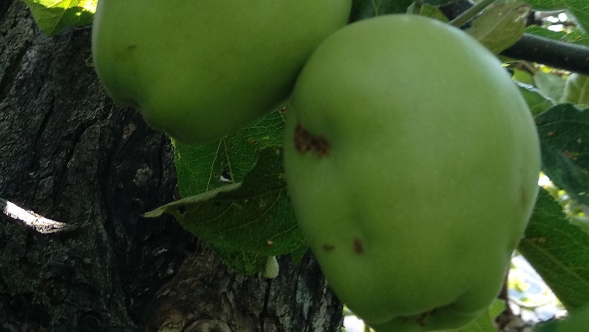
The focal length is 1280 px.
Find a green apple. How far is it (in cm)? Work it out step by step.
Location: (410, 170)
Edges: (390, 17), (430, 330)
Span in pixels = sqrt((430 - 390)**2 + (330 - 17)**2) = 316 px
Actual span ~ 7.0 cm
Distance = focal length * actual span / span in pixels = 1280 * 7.0 / 316 = 28.4 cm
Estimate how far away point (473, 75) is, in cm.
28.9
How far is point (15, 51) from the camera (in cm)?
52.0
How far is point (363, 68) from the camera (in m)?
0.286
